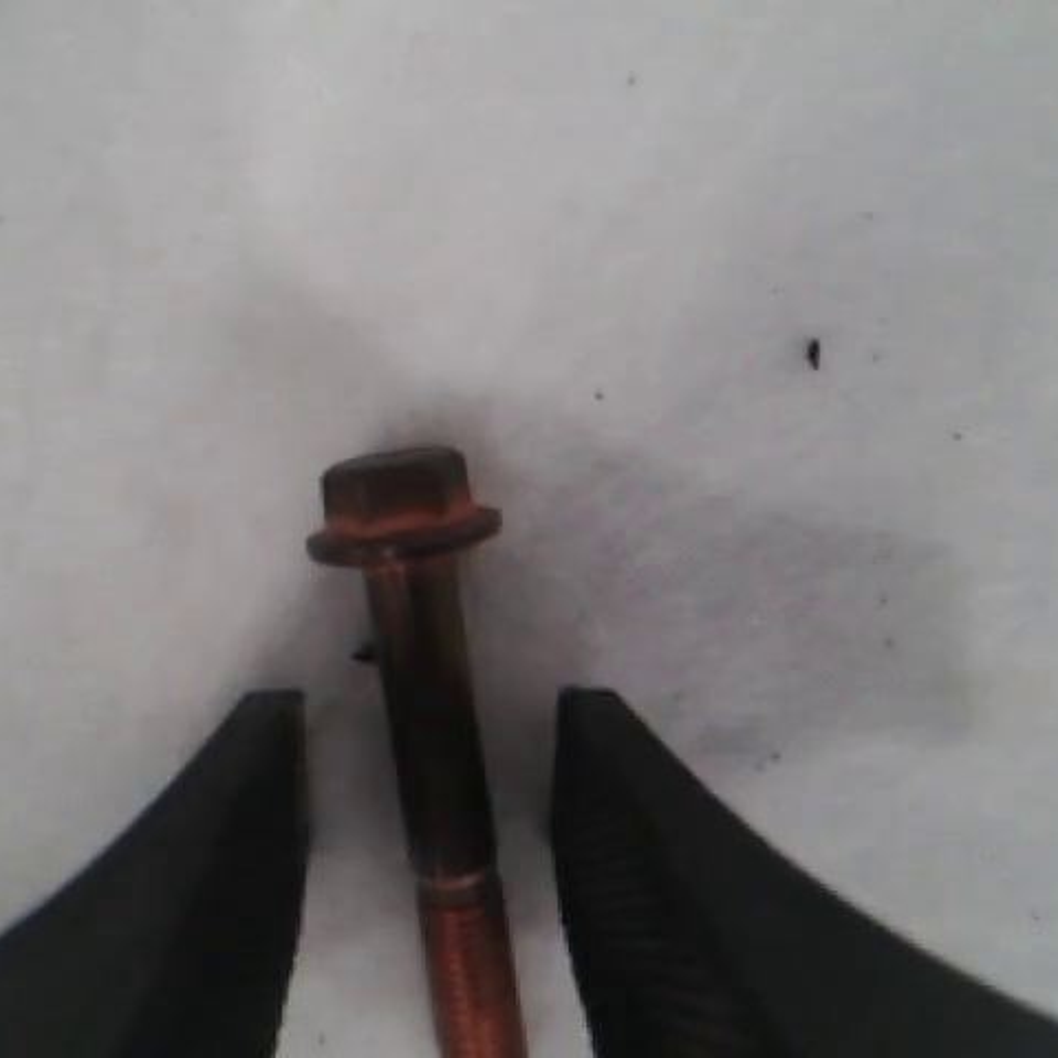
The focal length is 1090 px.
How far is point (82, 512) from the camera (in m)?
0.119
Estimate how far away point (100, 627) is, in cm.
12.0
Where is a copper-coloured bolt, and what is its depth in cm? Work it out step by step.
Pixel: (415, 664)
Endpoints: (400, 451), (423, 955)
Span in pixels = sqrt((423 - 400)^2 + (955 - 451)^2) = 505 px
Real span: about 5.4 cm
Distance from the camera = focal length * real span / span in pixels = 1090 * 5.4 / 505 = 11.7 cm
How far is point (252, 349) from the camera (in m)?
0.119
